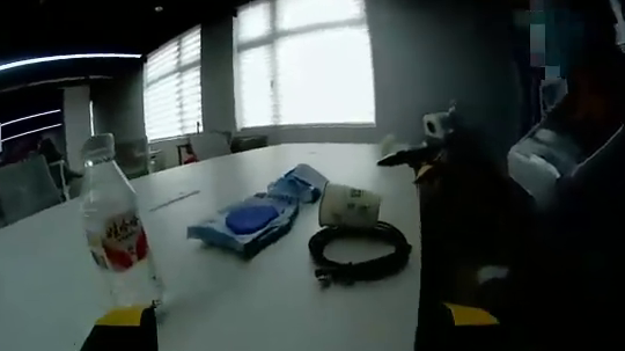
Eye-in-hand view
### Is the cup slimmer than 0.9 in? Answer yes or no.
no

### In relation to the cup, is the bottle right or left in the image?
left

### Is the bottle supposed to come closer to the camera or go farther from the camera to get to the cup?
farther

